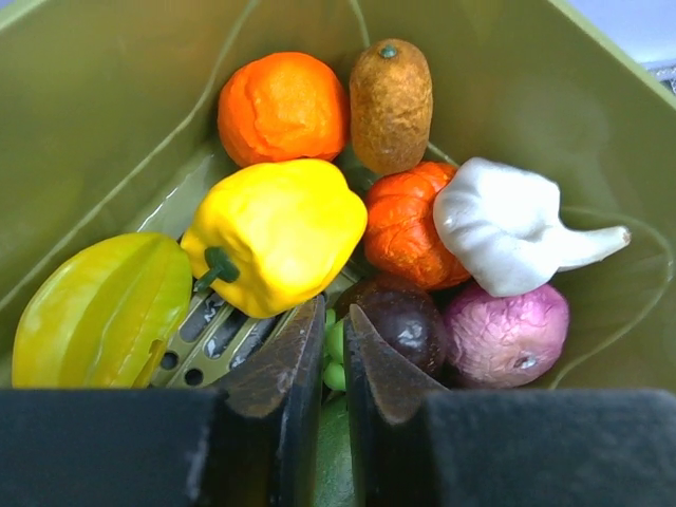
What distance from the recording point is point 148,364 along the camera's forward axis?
197mm

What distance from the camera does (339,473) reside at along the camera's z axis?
19.4cm

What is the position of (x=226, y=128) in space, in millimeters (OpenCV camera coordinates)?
(-57, -64, 233)

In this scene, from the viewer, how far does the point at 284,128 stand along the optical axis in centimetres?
22.3

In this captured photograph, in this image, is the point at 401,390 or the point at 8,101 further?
the point at 8,101

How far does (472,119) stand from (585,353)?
144 mm

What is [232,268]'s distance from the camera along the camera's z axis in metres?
0.21

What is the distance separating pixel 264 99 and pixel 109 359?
0.445ft

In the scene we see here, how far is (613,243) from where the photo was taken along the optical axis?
232 mm

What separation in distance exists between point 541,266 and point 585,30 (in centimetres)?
10.4

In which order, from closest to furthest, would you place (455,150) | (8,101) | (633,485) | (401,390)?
1. (633,485)
2. (401,390)
3. (8,101)
4. (455,150)

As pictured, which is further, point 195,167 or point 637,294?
point 195,167

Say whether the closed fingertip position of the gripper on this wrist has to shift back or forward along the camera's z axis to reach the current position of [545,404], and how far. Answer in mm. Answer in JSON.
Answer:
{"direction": "back", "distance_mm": 116}

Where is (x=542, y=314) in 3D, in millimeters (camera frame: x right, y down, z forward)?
(106, 32, 236)

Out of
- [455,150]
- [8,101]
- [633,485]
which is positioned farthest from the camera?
[455,150]

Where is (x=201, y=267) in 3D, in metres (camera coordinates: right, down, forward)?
(-0.066, 0.007, 0.220)

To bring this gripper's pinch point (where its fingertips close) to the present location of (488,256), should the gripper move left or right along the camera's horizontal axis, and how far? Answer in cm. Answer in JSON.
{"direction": "right", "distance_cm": 7.4}

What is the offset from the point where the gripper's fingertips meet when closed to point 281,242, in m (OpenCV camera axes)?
(-0.024, -0.025, 0.057)

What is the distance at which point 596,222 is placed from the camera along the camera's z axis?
0.24 metres

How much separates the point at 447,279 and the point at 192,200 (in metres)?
0.15

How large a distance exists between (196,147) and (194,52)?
0.221ft

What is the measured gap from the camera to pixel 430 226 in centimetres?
24.1

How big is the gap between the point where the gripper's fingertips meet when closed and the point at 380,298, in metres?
0.08

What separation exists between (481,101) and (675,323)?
143 mm

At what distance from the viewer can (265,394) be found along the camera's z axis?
76 mm

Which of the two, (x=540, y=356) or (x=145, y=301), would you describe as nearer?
(x=145, y=301)

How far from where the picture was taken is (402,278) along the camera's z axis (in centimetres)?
24.2
